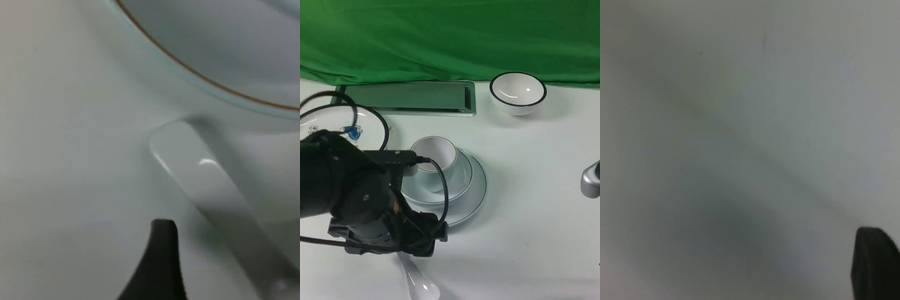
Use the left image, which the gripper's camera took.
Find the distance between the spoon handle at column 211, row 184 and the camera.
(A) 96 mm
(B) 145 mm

B

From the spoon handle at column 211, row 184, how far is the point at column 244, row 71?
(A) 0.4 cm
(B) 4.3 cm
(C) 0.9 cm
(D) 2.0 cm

B

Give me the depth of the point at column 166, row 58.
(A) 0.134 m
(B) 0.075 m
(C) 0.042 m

A

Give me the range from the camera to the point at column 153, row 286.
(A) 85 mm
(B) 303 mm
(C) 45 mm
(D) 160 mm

A

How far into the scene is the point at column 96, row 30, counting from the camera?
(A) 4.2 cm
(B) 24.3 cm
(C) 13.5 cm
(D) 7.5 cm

C

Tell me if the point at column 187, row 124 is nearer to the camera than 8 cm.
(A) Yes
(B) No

B

